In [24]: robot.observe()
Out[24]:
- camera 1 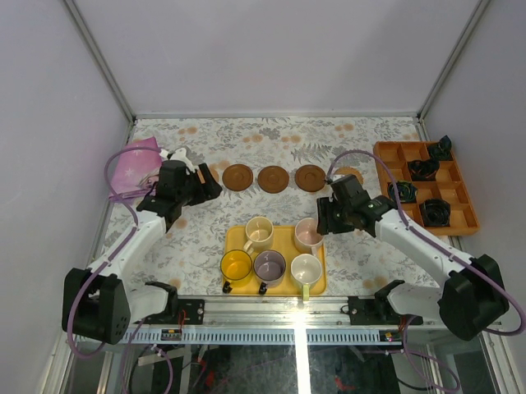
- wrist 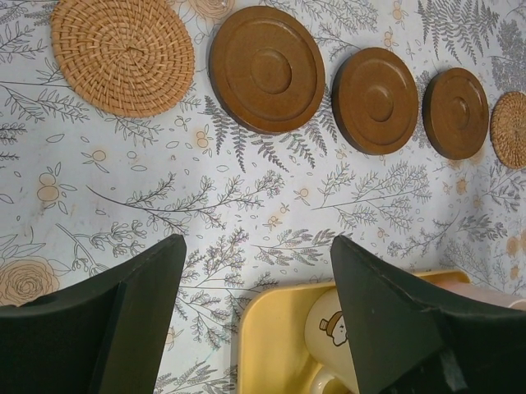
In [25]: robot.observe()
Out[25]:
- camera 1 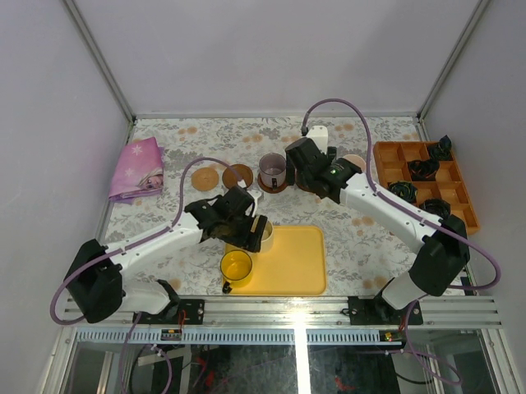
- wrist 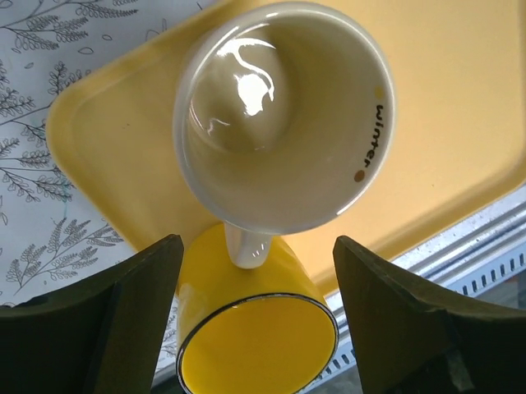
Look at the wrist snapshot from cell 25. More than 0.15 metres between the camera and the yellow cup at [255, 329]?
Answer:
Yep
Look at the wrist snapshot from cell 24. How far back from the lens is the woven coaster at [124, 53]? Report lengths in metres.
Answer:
That's 0.232 metres.
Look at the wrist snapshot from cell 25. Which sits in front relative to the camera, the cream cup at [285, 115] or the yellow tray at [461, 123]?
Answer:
The cream cup is in front.
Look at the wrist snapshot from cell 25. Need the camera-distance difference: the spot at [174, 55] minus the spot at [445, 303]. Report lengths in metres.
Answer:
The gap is 0.103 metres.
